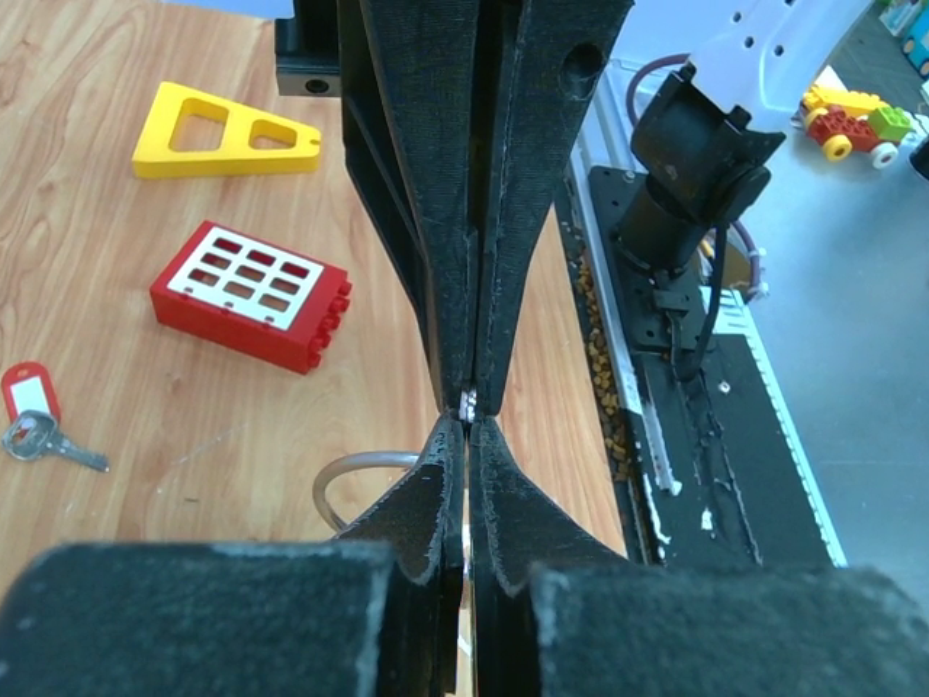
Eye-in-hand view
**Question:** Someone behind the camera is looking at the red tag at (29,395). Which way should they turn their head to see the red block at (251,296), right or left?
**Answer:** Right

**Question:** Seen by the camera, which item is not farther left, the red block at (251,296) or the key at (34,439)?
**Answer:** The red block

